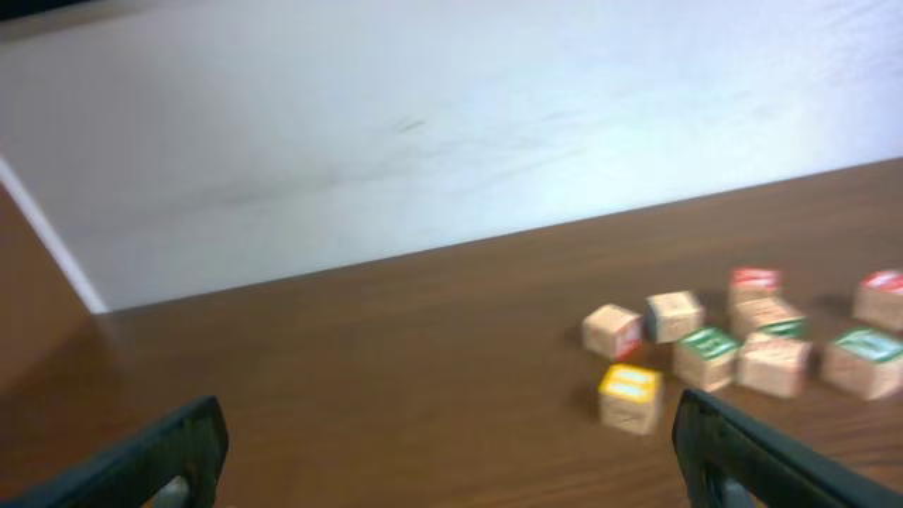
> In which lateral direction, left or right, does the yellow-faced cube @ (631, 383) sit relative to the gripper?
Horizontally, the yellow-faced cube @ (631, 383) is offset from the gripper to the right.
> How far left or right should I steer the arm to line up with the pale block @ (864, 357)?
To line the gripper up with the pale block @ (864, 357), it needs to move 26.3 cm right.
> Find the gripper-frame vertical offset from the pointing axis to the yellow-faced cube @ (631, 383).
The TCP, moving up or down in the gripper frame to center on the yellow-faced cube @ (631, 383), needs to go 14.0 cm down.
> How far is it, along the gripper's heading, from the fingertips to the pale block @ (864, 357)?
In the pointing direction, the distance still to close between the jaws and the pale block @ (864, 357) is 16.1 cm.
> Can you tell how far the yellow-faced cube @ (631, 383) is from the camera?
The image puts the yellow-faced cube @ (631, 383) at a depth of 30.7 cm.
